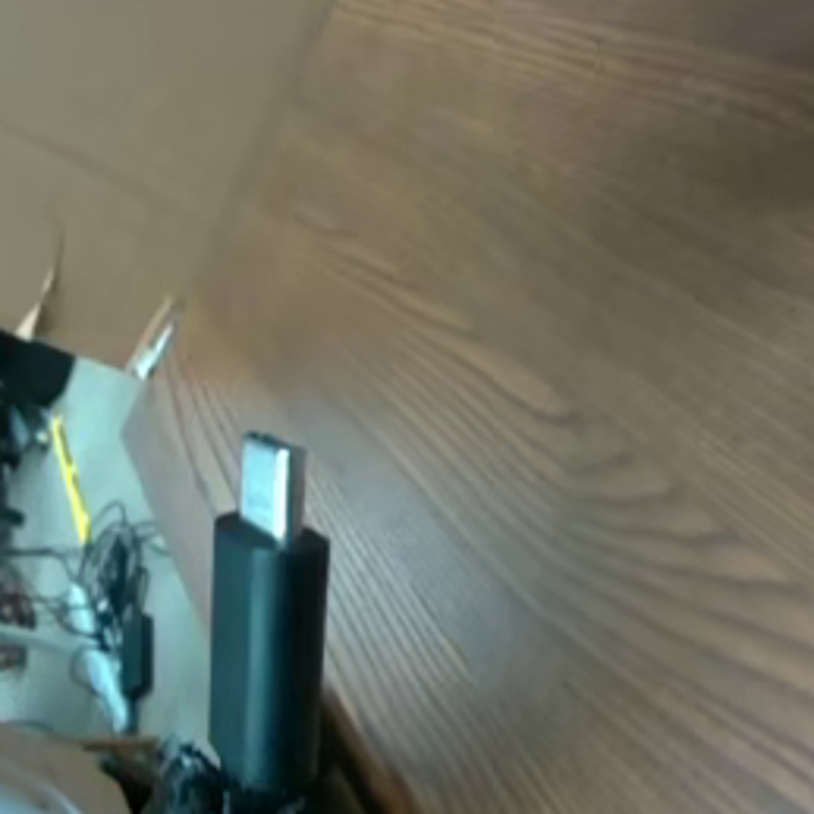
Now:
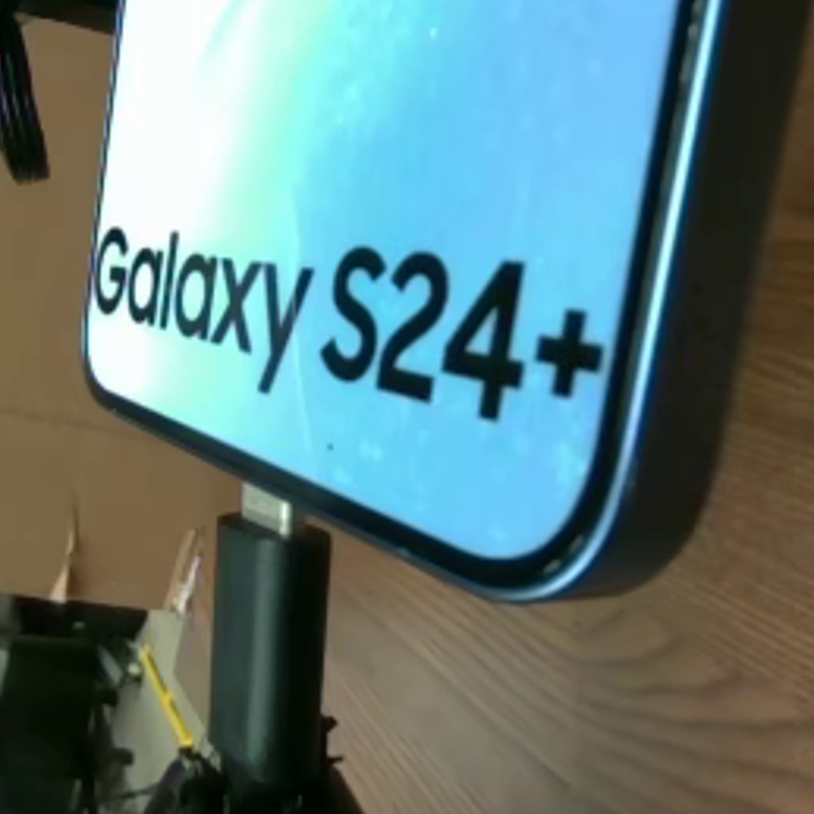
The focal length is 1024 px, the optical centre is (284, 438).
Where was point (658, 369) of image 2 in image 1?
moved
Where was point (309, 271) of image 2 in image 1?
moved
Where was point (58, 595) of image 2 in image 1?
[24, 331]
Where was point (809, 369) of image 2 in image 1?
out of view
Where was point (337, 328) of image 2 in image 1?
moved
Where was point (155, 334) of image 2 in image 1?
moved
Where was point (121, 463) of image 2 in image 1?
[116, 213]
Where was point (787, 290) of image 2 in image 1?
out of view
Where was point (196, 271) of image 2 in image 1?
moved
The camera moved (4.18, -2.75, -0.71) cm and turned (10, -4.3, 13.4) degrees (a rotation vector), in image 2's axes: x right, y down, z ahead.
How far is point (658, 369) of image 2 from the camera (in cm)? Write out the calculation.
In image 1: it moved, so can't triangulate
Estimated depth ≈ 5.1 cm
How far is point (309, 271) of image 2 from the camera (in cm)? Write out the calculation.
In image 1: it moved, so can't triangulate
Estimated depth ≈ 7.4 cm
